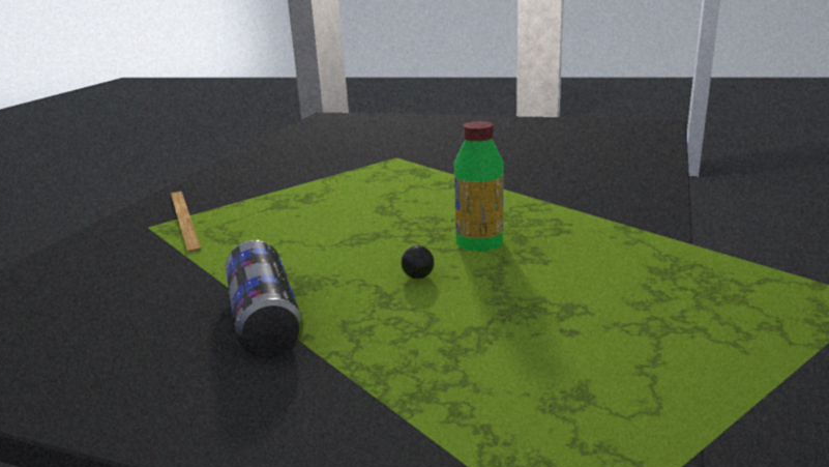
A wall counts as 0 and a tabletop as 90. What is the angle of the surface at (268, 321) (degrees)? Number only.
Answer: 0
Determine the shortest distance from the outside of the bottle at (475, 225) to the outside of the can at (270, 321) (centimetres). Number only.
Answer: 19.1
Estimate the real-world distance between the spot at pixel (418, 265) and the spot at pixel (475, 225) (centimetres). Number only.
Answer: 9.4
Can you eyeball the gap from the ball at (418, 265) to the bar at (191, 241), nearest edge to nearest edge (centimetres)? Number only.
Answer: 24.4
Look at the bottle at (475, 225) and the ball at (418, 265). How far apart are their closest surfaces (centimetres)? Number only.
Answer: 6.3
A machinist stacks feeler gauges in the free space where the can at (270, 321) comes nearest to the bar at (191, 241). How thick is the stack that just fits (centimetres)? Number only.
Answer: 12.8
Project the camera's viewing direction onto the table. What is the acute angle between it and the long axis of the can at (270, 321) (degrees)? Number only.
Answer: 17
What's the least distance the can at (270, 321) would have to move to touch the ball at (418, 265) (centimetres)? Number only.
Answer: 11.1
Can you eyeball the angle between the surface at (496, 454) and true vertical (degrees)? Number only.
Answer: 90
